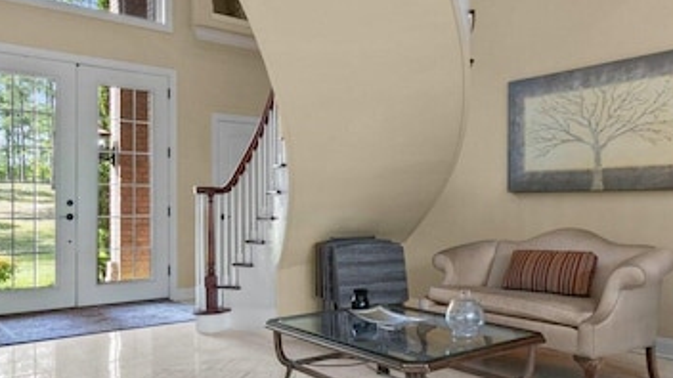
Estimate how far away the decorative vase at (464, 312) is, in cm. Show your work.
Opposite edges: (464, 290), (464, 339)
Real size ≈ 23.4 cm
Size in the image = 339 - 290 = 49 px
Focal length ≈ 590 px
Depth = focal length * real size / size in the image = 590 * 23.4 / 49 = 281.8 cm
